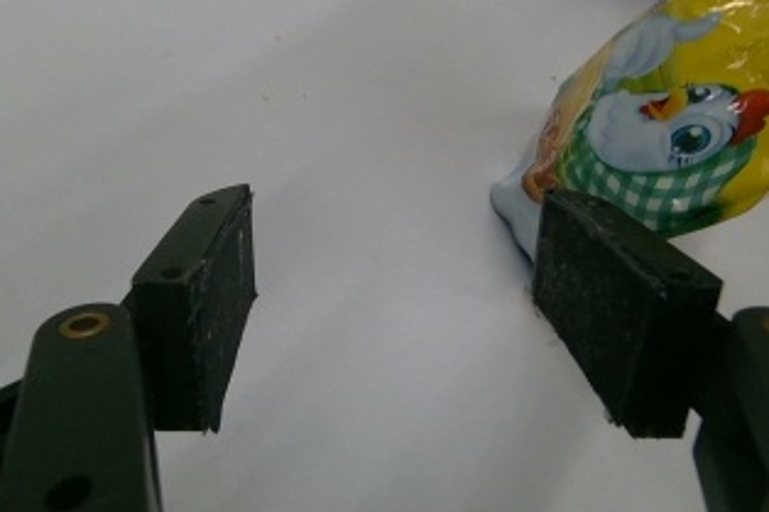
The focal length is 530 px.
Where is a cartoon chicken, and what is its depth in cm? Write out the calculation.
Pixel: (662, 145)
Opposite edges: (589, 106), (710, 207)
Size in pixels = √((710 − 589)² + (207 − 106)²) = 158 px
Physical size ≈ 5.2 cm
Distance = focal length × physical size ÷ size in pixels = 530 × 5.2 ÷ 158 = 17.4 cm
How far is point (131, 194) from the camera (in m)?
0.191
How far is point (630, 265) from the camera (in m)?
0.078
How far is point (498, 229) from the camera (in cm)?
22.3
